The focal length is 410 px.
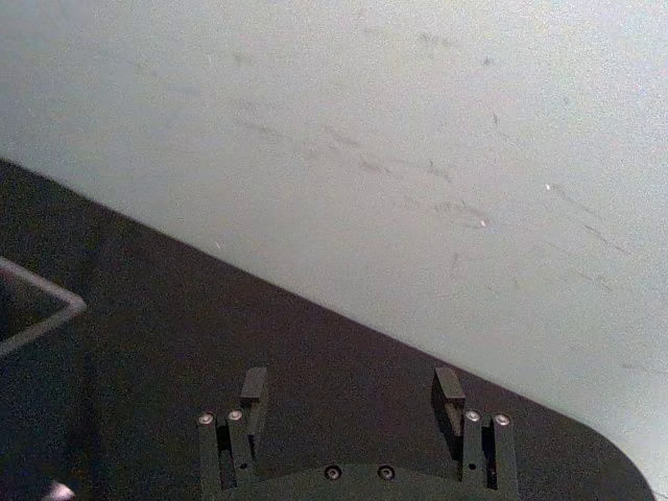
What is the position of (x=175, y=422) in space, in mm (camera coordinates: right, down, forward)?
(-110, 121, 289)

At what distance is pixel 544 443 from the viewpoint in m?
0.382

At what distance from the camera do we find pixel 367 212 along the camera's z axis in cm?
42.0

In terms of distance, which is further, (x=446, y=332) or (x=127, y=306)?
(x=446, y=332)

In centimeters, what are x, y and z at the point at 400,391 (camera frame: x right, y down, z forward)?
(6.4, 13.1, 37.9)

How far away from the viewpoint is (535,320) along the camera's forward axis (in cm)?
40.7

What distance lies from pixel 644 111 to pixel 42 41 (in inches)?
24.17

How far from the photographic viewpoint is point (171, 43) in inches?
16.66

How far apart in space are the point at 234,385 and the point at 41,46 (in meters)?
0.455

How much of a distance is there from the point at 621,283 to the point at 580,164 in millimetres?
118

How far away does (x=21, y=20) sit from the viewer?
0.469 m

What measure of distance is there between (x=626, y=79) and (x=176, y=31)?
0.411m

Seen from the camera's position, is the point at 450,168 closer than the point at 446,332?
Yes

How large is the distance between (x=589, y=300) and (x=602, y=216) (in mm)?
82

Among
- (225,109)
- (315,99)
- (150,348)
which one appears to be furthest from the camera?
(225,109)

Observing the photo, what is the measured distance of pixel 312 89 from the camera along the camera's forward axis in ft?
1.296

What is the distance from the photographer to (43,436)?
0.253 meters

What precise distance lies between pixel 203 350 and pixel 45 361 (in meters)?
0.113

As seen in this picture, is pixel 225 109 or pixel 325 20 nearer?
pixel 325 20

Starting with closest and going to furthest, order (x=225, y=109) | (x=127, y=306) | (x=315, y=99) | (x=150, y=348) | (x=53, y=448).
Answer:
(x=53, y=448) < (x=150, y=348) < (x=127, y=306) < (x=315, y=99) < (x=225, y=109)

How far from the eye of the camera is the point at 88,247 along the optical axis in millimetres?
424

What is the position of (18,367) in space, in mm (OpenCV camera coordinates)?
(-220, 83, 286)

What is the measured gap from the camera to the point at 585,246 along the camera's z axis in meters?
0.369
